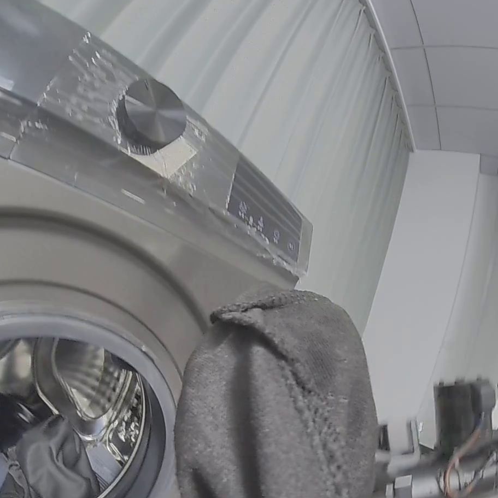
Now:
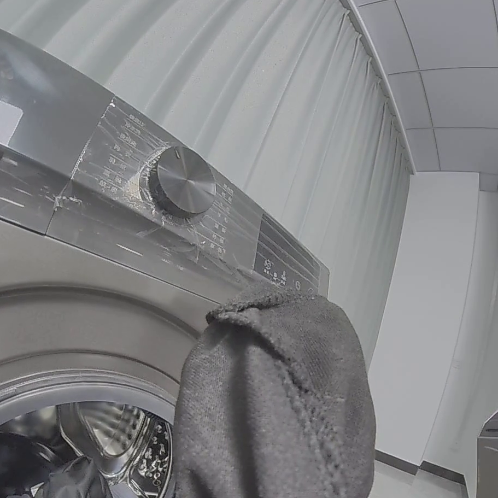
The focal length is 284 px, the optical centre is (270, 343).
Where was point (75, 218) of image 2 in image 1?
[40, 144]
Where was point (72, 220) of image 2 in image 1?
[37, 145]
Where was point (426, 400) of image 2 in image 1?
[415, 378]
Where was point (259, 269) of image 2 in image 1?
[233, 211]
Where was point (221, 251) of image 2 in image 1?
[190, 186]
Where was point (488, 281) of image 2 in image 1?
[484, 263]
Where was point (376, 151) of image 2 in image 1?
[375, 124]
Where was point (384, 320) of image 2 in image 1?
[376, 297]
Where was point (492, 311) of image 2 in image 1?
[485, 293]
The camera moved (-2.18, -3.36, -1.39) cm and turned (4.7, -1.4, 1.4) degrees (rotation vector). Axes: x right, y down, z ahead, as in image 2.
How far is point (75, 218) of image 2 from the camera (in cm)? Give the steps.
Same point in image 1: (40, 144)
Lens distortion: too large to triangulate
Estimated depth ≈ 16.2 cm
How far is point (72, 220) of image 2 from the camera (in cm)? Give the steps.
Same point in image 1: (37, 145)
Lens distortion: too large to triangulate
Estimated depth ≈ 16.0 cm
